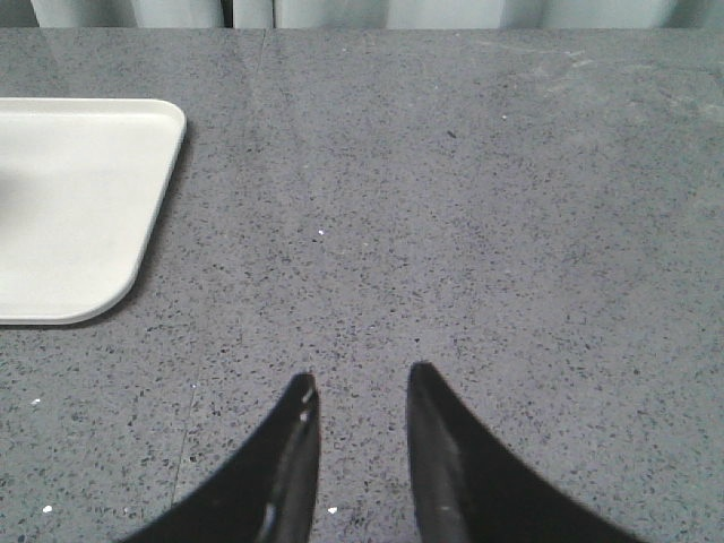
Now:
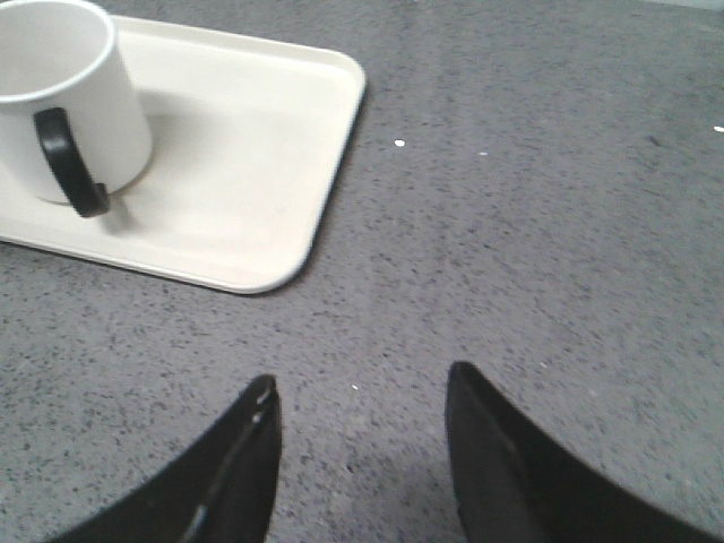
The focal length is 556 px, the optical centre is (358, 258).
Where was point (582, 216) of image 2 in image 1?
[395, 202]
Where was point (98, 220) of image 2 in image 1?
out of view
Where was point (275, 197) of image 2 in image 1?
[103, 233]
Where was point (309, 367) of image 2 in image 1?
[145, 377]
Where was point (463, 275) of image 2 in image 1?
[294, 268]
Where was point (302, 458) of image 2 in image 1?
[143, 461]
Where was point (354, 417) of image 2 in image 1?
[194, 412]
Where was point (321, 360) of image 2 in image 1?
[158, 369]
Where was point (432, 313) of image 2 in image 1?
[267, 306]
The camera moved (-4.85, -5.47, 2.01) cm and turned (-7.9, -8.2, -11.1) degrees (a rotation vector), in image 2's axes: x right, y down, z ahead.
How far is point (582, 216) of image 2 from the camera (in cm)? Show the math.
In image 1: (395, 202)
Lens distortion: small
Without the rotation = (395, 202) rotated by (7.9, 8.2, 11.1) degrees = (496, 138)
Disparity in x = 496 - 582 = -86 px
Pixels from centre = 496 - 358 = 138 px
Depth = (focal length * move right - pixels from centre * move ahead) / disparity = (556 * (-4.85) - 138 * 2.01) / (-86) = (-2696.6 - 277.38) / (-86) = -2973.98 / (-86) = 34.6 cm
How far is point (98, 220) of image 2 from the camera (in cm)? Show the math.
In image 1: out of view, so can't triangulate
Estimated depth ~ 34.0 cm
